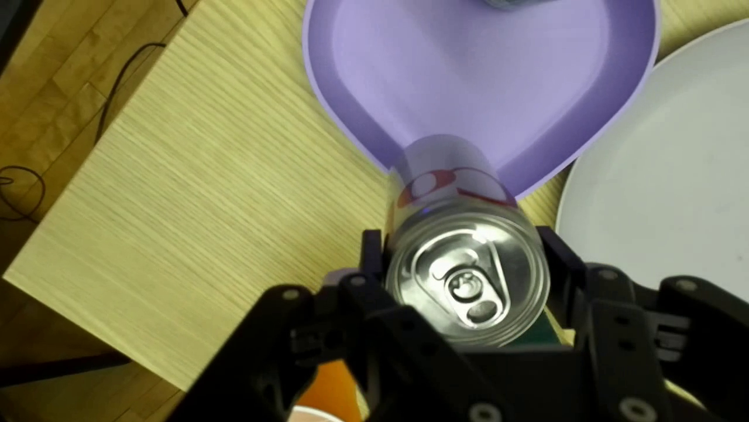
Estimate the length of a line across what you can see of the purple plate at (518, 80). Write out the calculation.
True size ≈ 19.6 cm
Opposite edges: (318, 98), (631, 98)
Apparent size = 631 - 318 = 313 px
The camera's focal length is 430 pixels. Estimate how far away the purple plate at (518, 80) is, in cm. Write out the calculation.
Depth = focal length × true size / apparent size = 430 × 19.6 / 313 = 26.9 cm
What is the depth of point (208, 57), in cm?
27.2
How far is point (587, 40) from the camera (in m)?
0.271
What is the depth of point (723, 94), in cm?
28.5
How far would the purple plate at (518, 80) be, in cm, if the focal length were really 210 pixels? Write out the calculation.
Depth = focal length × true size / apparent size = 210 × 19.6 / 313 = 13.2 cm
